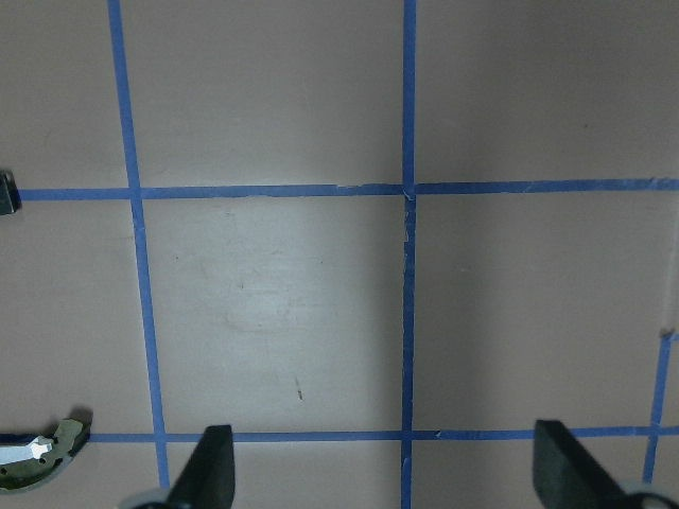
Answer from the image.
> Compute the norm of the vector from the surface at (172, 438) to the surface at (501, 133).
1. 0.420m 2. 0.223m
1.
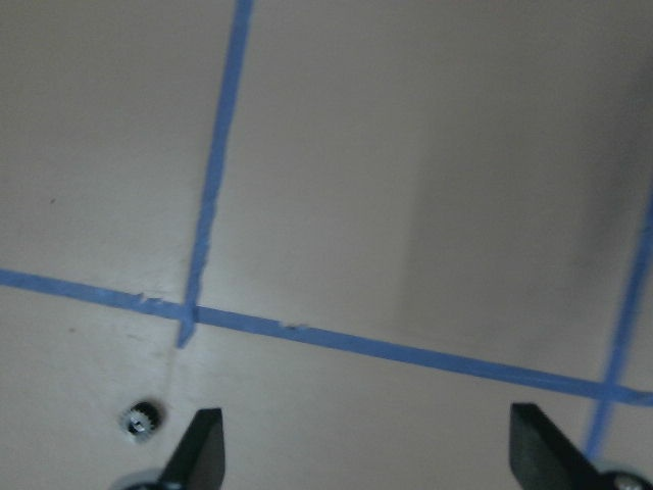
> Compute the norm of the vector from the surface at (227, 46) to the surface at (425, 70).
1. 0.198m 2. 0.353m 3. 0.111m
3.
